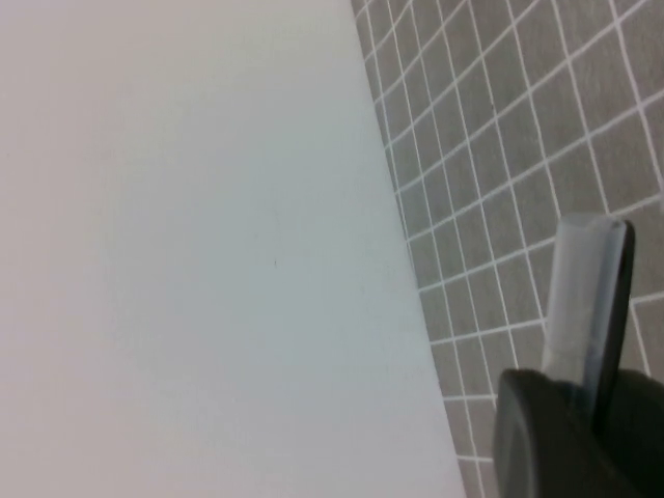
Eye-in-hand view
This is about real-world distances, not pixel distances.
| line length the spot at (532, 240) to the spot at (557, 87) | 107 millimeters |
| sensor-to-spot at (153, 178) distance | 551 millimeters |
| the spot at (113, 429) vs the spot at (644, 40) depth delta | 136 millimeters |
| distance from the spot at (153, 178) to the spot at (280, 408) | 229 millimeters |
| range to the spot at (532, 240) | 456 millimeters |
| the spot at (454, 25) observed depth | 531 millimeters |
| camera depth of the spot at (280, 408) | 539 millimeters |
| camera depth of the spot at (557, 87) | 424 millimeters |
